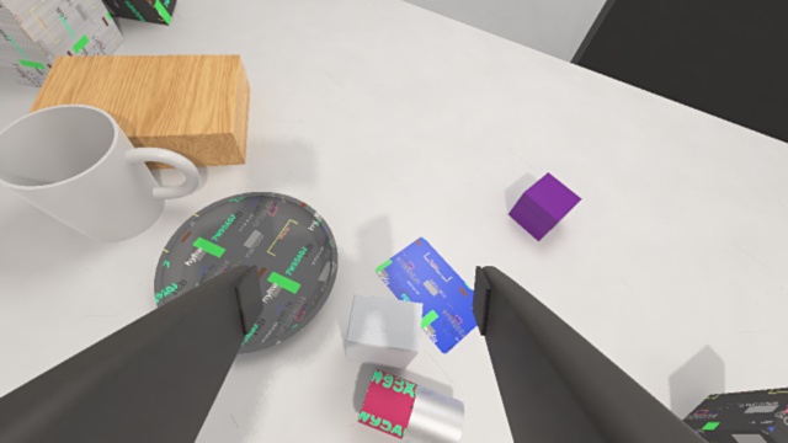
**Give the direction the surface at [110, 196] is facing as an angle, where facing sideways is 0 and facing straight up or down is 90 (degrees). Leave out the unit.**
3

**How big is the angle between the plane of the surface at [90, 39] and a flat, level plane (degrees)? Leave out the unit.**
90

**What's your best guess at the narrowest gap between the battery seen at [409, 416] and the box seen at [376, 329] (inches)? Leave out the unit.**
0.2

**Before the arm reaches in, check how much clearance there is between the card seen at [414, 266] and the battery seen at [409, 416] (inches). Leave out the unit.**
1.2

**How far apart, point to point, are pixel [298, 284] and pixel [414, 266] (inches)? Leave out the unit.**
3.7

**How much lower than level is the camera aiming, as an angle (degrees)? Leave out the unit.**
59

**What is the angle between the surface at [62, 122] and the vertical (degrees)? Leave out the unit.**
2

